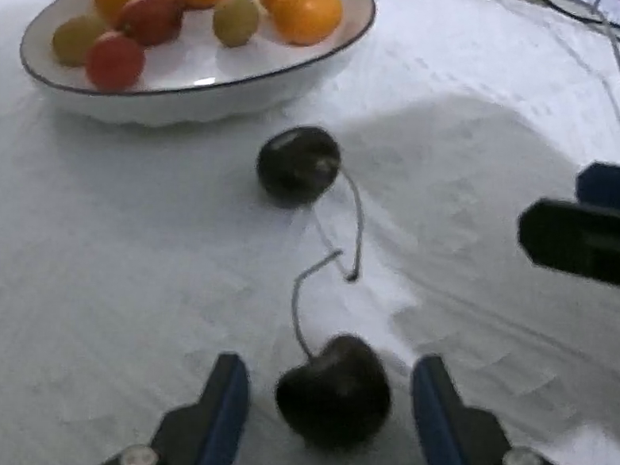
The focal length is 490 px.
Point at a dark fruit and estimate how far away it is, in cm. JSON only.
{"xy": [300, 163], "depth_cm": 15.2}
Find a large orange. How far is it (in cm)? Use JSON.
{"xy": [305, 13], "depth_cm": 21.1}
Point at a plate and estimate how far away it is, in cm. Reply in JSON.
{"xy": [181, 67], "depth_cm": 21.3}
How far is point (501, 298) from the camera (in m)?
0.148
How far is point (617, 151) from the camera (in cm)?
20.3
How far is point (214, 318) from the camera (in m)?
0.137
